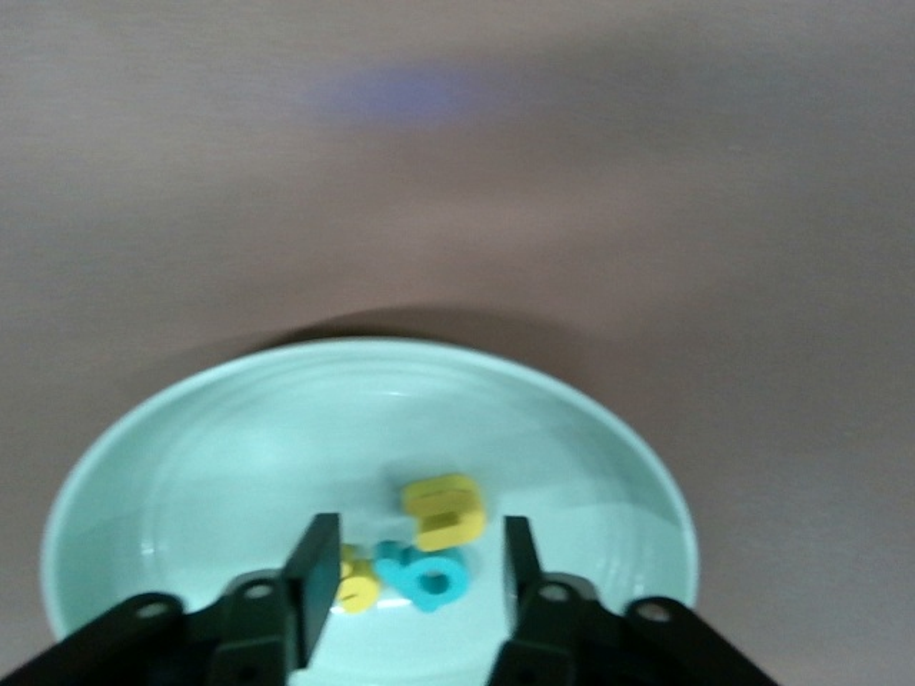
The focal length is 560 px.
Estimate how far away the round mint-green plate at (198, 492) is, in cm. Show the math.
Real size ~ 17.8 cm
Opposite edges: (52, 512), (686, 512)
Apparent size = 686 - 52 = 634 px
Depth = focal length * real size / apparent size = 560 * 17.8 / 634 = 15.7 cm
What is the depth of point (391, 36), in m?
0.130
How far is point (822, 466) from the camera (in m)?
0.189
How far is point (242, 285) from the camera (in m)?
0.154
